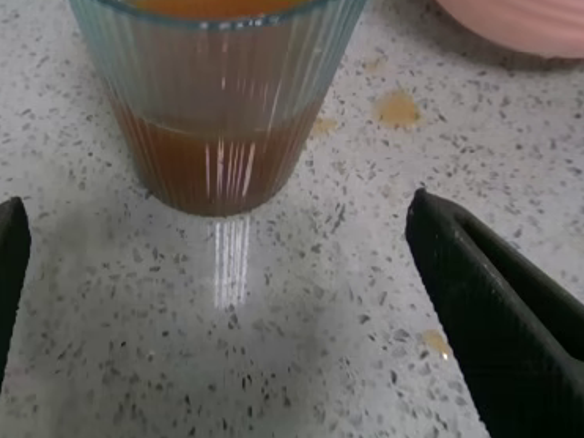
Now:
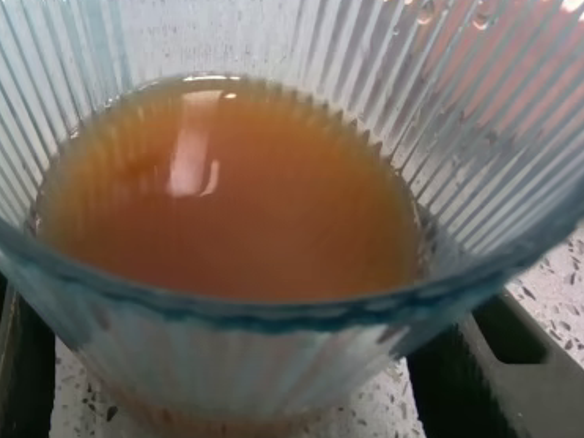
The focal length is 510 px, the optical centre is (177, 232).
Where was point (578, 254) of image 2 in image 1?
[484, 92]
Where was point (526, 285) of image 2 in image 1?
[442, 114]
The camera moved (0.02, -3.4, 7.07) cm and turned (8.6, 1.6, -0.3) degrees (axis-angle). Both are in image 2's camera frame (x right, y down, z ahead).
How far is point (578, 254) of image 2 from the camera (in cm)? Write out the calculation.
Same point in image 1: (484, 92)
Lens distortion: small
Corrected for the turn = (484, 92) rotated by (-8.6, -1.6, 0.3) degrees = (457, 175)
Shift in x = 457 - 578 = -121 px
Pixels from centre = 457 - 177 = 280 px
Depth = (focal length * move right - pixels from centre * move ahead) / shift = (510 * 0.02 - 280 * 7.07) / (-121) = (10.2 - 1979.6) / (-121) = -1969.4 / (-121) = 16.3 cm
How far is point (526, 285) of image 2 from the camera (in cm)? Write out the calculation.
Same point in image 1: (442, 114)
Lens distortion: small
Corrected for the turn = (442, 114) rotated by (-8.6, -1.6, 0.3) degrees = (419, 195)
Shift in x = 419 - 526 = -107 px
Pixels from centre = 419 - 177 = 242 px
Depth = (focal length * move right - pixels from centre * move ahead) / shift = (510 * 0.02 - 242 * 7.07) / (-107) = (10.2 - 1710.94) / (-107) = -1700.74 / (-107) = 15.9 cm
